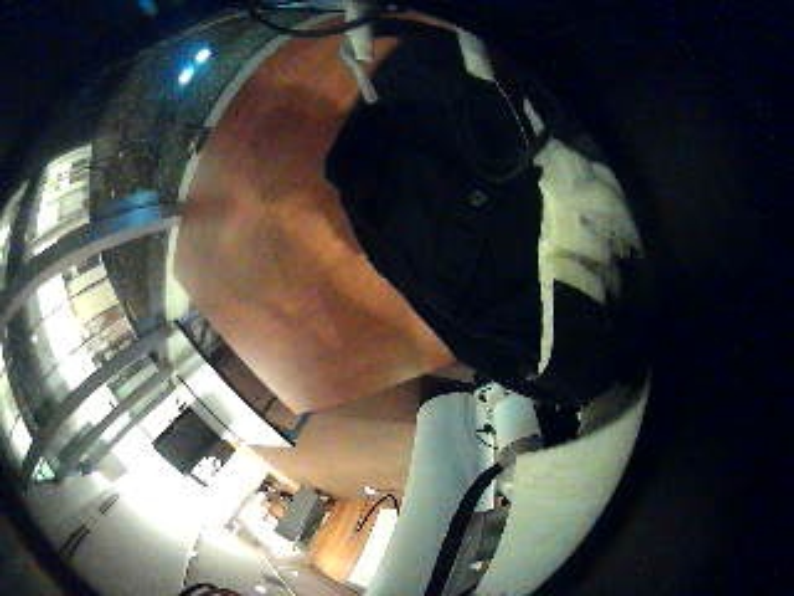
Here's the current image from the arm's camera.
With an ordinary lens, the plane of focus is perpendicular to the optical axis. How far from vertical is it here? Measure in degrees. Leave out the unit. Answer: 69
